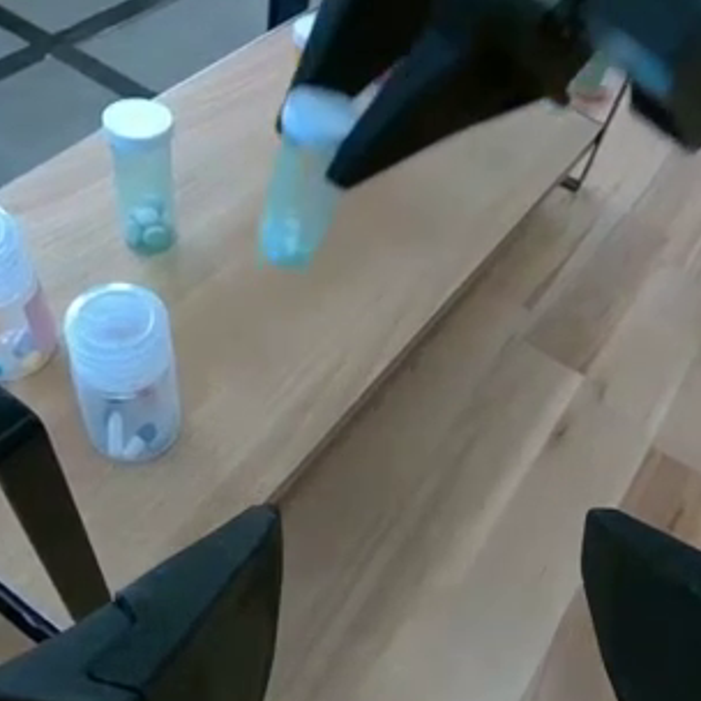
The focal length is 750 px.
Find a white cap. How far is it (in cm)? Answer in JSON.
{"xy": [134, 118], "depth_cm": 28.4}
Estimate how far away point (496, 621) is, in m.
0.299
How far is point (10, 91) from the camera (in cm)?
182.8
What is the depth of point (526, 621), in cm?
30.1
